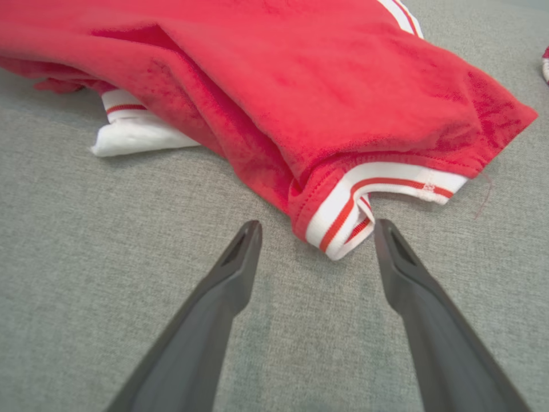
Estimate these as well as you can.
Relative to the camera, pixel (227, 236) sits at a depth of 15.0 centimeters.
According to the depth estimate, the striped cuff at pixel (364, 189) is 12.9 centimeters from the camera.
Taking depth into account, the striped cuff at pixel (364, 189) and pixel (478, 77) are 7.8 centimeters apart.
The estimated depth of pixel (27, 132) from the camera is 19.6 centimeters.
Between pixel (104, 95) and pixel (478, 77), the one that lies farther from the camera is pixel (104, 95).
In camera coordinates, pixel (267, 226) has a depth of 14.9 centimeters.
